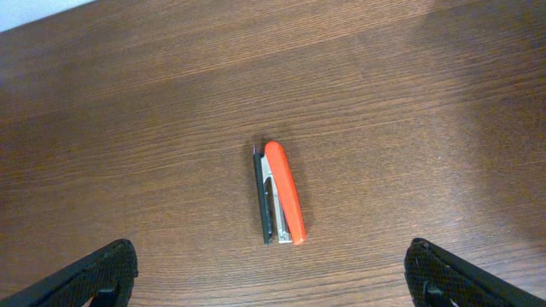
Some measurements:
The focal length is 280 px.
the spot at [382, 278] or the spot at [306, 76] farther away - The spot at [306, 76]
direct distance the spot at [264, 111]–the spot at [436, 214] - 0.202 m
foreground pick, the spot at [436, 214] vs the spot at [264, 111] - The spot at [436, 214]
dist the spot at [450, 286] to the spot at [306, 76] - 0.264 m
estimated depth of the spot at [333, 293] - 0.271 m
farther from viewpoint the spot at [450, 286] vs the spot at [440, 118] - The spot at [440, 118]
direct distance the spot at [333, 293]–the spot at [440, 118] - 0.202 m
